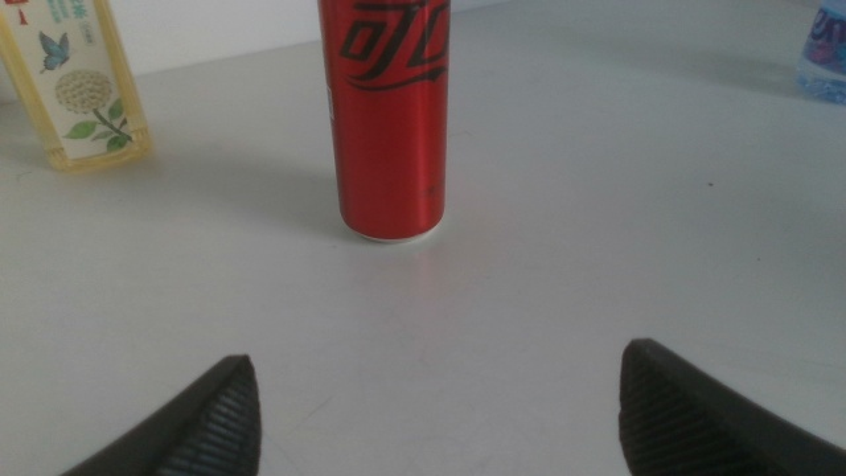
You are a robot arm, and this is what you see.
Operator: Taking error as where the robot ended minus where it should be, in image x increasing rightward: if it should be at the slim red aluminium can at pixel column 386, row 35 but ended at the bottle at pixel column 60, row 41, is the error positive or negative?
Robot: Negative
Operator: To give the slim red aluminium can at pixel column 386, row 35 more sideways clearance from the bottle at pixel column 60, row 41, which way should the slim red aluminium can at pixel column 386, row 35 be slid in the image, left or right?
Robot: Right
